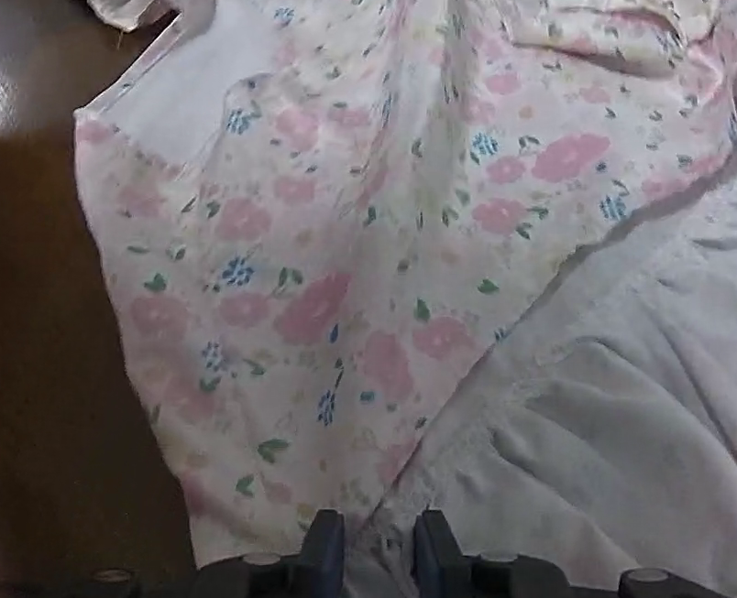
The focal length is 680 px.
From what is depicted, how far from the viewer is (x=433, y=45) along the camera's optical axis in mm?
258

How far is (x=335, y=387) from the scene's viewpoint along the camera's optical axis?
7.23 inches

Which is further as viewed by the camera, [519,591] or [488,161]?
[488,161]

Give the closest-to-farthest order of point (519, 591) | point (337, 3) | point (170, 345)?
point (519, 591) → point (170, 345) → point (337, 3)

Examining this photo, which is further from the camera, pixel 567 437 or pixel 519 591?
pixel 567 437

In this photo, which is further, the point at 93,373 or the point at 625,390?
the point at 93,373

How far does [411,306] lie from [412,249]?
0.02m

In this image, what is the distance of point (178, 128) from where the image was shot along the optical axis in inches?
10.46

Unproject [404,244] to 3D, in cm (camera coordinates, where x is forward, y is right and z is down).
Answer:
(20.8, 1.1, -1.6)

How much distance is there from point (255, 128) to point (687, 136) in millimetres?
164

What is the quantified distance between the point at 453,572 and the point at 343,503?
59mm

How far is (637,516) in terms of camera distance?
0.489 ft

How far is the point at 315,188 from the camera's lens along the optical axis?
0.23 m

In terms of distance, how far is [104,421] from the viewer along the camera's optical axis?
0.19m

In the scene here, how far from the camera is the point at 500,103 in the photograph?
0.25 m

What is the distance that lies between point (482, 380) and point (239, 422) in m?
0.07

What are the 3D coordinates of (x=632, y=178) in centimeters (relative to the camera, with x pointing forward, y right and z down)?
(22.4, 9.1, -4.4)

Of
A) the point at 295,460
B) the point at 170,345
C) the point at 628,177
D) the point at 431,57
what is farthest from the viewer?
the point at 431,57

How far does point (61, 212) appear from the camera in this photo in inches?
9.81

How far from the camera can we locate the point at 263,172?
0.24m

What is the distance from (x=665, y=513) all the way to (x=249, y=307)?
0.432 feet

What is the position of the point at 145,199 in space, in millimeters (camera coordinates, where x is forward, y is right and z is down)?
(241, -82, -38)
